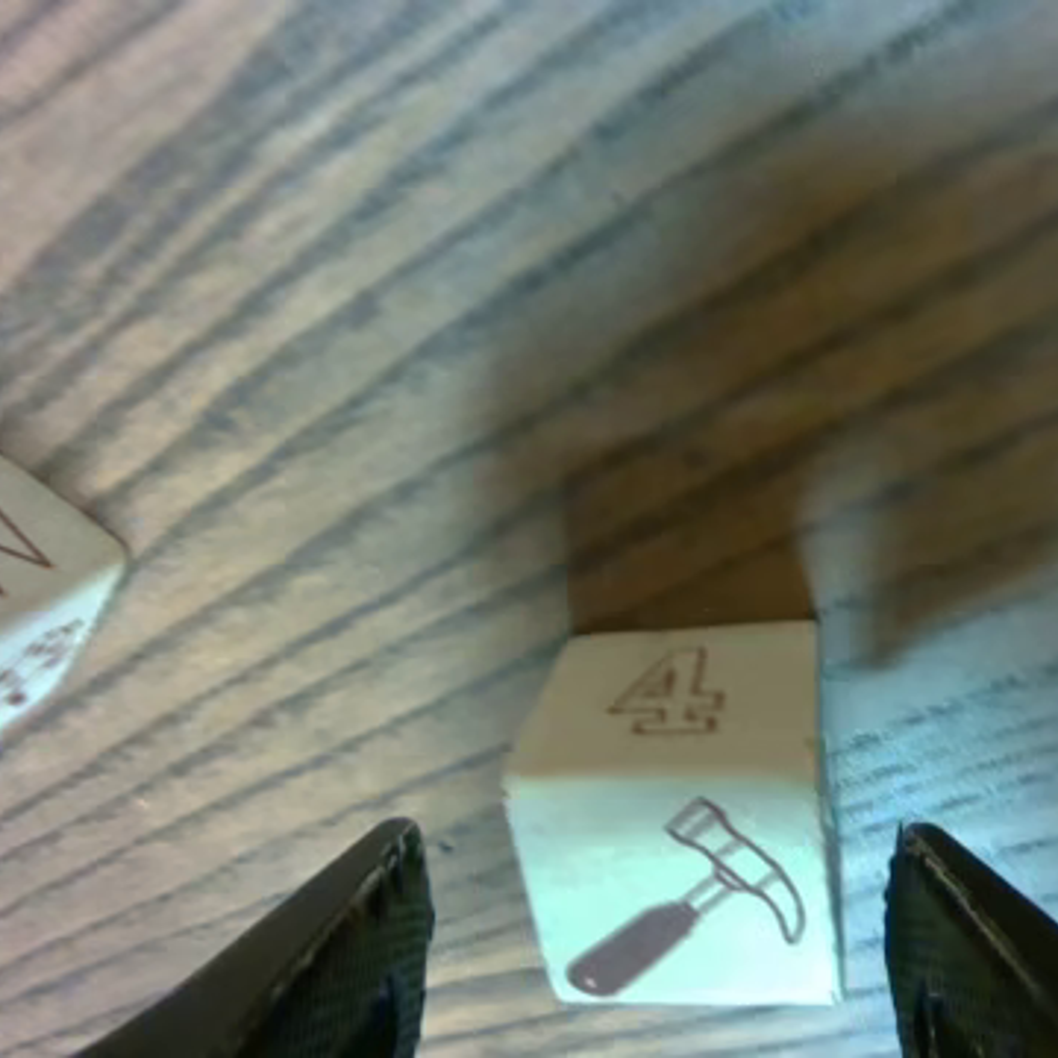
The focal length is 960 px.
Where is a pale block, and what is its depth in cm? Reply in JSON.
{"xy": [665, 774], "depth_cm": 8.5}
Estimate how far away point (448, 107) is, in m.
0.098
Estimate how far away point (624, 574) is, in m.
0.113
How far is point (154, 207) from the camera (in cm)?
10.6
